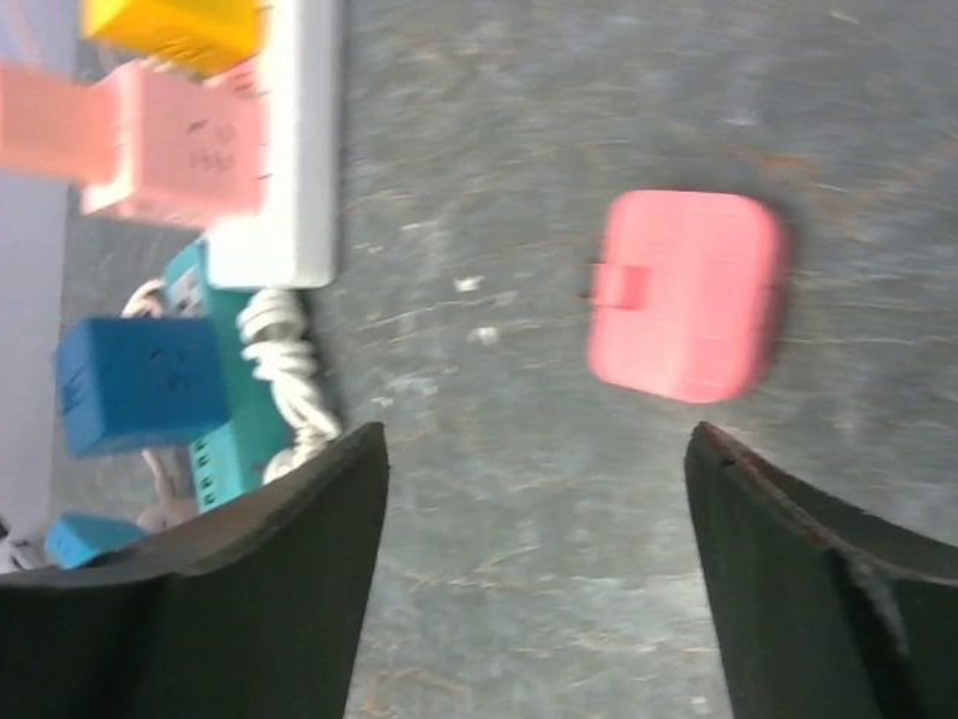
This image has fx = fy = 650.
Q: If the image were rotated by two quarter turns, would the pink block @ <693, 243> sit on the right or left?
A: left
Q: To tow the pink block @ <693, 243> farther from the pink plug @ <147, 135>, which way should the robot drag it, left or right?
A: right
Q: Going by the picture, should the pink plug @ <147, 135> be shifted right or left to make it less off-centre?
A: right
